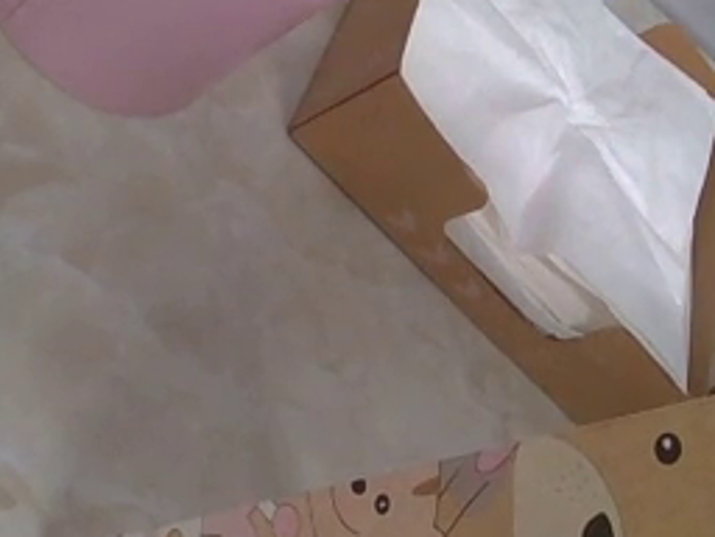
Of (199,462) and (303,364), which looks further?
(303,364)

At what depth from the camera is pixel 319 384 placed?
402mm

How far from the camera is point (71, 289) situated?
0.34 meters

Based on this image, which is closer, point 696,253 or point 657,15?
point 696,253

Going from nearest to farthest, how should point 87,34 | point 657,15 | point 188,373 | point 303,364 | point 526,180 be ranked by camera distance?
point 87,34 → point 188,373 → point 303,364 → point 526,180 → point 657,15

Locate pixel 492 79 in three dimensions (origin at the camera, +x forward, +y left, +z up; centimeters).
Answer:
(46.7, -5.6, 7.9)

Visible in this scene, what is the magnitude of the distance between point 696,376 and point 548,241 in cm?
10.4

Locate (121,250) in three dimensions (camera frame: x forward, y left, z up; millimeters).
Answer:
(355, 78, 6)

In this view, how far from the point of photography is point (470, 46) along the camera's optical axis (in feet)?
1.52

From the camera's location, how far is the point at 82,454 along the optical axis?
12.66 inches

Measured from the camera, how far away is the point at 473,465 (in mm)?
198

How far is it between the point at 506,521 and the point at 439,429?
25.5 centimetres

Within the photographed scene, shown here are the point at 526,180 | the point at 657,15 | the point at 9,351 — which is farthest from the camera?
the point at 657,15

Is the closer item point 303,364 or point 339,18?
point 303,364

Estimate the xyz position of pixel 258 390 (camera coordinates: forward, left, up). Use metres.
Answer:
(0.380, 0.035, -0.042)

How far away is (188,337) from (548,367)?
7.32 inches

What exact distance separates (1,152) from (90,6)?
53 mm

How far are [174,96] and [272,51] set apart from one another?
8.0cm

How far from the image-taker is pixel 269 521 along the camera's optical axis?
0.23 metres

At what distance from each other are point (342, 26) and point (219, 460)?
0.20 meters

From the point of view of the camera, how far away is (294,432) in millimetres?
386

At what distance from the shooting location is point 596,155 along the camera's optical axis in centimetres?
50.7

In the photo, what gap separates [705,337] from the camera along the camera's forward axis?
51.4 cm
